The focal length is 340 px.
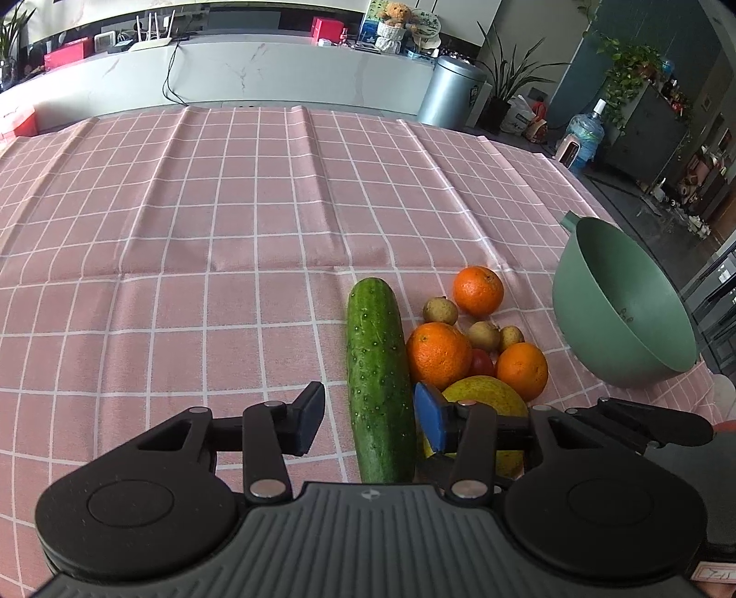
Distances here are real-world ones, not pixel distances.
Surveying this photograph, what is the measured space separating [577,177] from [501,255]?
220.1cm

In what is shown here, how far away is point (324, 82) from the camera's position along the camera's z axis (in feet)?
4.56

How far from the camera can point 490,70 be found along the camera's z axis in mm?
1655

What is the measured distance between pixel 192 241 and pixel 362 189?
18.9cm

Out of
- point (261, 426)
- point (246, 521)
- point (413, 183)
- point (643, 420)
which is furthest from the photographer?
point (413, 183)

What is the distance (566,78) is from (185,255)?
2.78 m

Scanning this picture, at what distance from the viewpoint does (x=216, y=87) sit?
1236 millimetres

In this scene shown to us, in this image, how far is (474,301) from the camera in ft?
0.87

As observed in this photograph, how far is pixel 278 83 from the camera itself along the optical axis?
1327 millimetres

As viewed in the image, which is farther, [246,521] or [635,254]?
[635,254]

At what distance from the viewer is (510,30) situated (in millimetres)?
1473

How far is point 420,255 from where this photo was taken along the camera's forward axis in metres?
0.31

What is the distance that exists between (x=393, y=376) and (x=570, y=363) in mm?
201

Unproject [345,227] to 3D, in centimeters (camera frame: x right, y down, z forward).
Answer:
(-2.2, -7.4, 31.2)

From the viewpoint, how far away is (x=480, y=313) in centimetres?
27.2

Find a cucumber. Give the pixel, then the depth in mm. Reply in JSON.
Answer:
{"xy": [379, 376], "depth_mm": 192}

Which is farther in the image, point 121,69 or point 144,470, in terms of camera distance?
point 121,69

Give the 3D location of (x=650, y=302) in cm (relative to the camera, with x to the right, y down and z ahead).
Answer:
(34.9, -0.6, 32.1)
